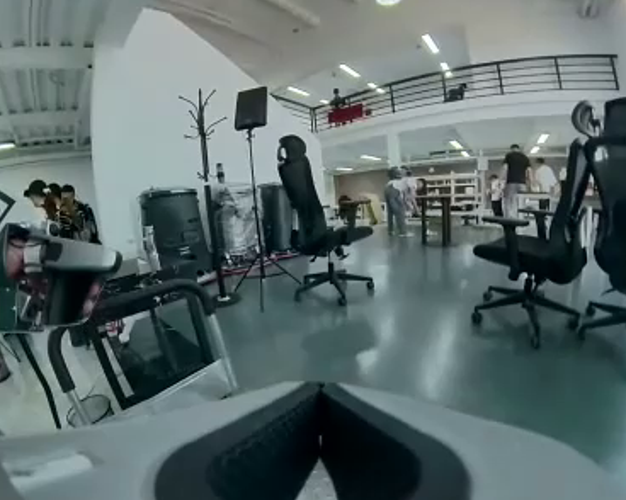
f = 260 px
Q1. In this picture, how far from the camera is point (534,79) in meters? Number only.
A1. 3.55

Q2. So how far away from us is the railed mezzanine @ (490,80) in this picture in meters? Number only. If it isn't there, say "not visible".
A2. 4.08

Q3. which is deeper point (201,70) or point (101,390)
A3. point (201,70)

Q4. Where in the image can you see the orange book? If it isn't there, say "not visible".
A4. not visible

